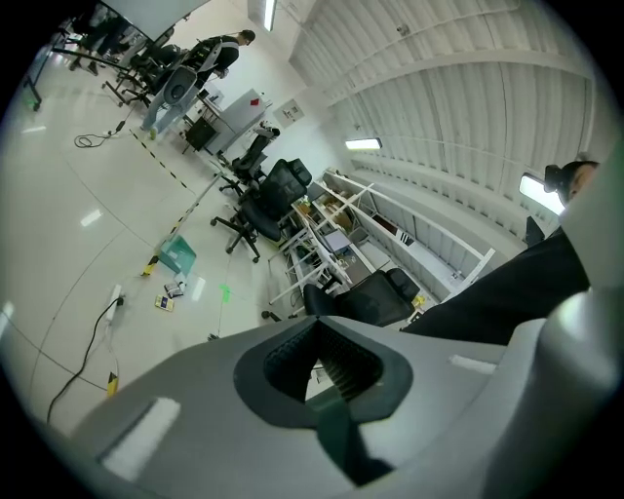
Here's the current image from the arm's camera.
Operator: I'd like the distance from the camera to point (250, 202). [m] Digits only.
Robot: 1.37
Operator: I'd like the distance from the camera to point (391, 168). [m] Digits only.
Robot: 2.94
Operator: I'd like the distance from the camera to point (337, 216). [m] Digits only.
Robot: 2.56
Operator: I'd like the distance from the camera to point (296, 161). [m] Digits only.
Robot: 1.58
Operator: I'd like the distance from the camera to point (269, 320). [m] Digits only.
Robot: 1.23
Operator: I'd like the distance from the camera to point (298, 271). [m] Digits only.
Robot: 2.16
